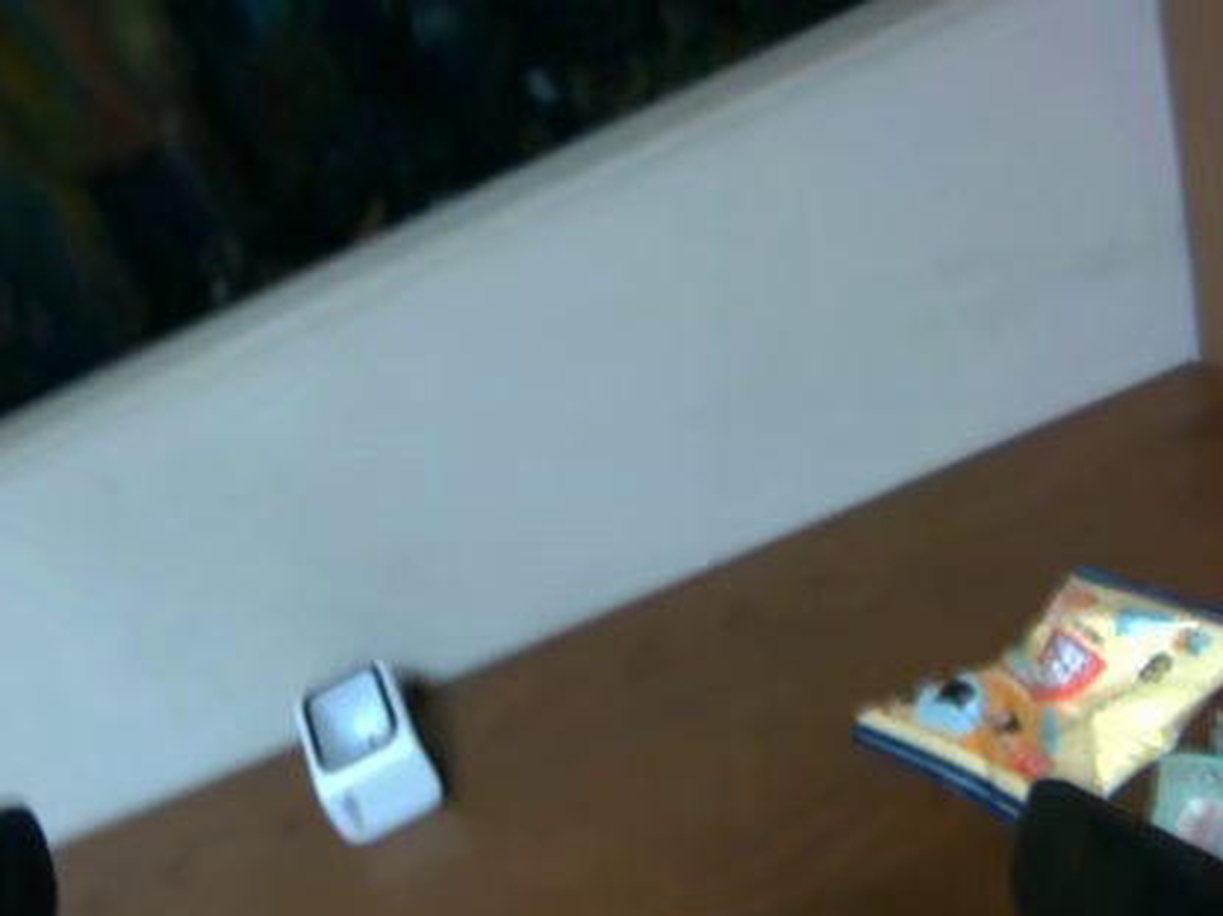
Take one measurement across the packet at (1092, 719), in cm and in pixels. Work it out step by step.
Physical size: about 11.0 cm
Edges: (1031, 626), (1129, 776)
Size in pixels = sqrt((1129 - 1031)^2 + (776 - 626)^2) = 179 px
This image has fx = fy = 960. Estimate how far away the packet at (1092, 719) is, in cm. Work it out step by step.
Depth = focal length * physical size / size in pixels = 960 * 11.0 / 179 = 59.0 cm
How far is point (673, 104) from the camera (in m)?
0.71
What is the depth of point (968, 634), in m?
0.69
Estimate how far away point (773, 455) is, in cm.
82.7
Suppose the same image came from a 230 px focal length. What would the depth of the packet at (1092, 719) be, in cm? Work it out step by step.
Depth = focal length * physical size / size in pixels = 230 * 11.0 / 179 = 14.1 cm
